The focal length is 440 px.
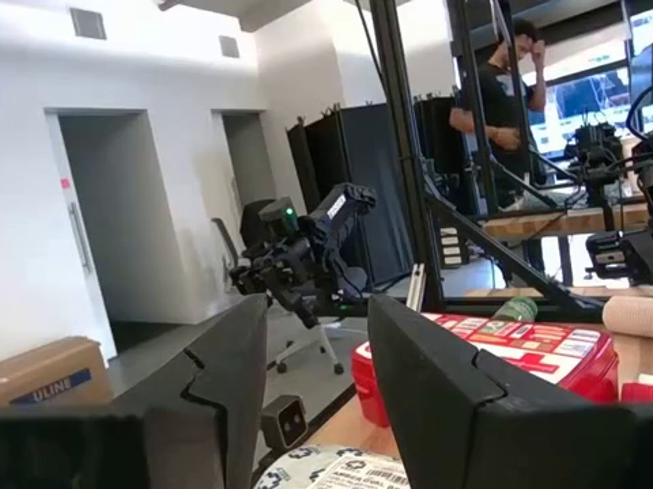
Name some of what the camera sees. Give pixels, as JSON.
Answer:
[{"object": "person", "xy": [491, 97]}]

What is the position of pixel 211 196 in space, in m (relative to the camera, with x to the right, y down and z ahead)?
(-1.038, -0.435, 3.903)

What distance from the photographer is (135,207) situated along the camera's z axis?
12.088 feet

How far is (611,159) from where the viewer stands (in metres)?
1.504

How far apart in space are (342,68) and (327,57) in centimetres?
17.0

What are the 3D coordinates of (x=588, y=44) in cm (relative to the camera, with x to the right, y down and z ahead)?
(189.2, -145.8, 336.7)

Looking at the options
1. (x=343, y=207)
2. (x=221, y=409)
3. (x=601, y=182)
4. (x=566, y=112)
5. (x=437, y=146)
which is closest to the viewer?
(x=221, y=409)

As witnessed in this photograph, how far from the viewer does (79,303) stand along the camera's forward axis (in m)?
3.019

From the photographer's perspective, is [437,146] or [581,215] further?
[437,146]

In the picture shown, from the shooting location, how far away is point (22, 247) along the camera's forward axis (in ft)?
9.070

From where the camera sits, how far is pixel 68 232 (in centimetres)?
300.6

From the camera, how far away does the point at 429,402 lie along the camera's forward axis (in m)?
0.075

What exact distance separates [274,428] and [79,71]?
3554 mm

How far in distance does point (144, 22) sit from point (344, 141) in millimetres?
2116

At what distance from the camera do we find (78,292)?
302.4 centimetres

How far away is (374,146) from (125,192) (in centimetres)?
218.0

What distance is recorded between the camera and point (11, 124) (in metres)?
2.773

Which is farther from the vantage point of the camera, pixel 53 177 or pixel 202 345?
pixel 53 177
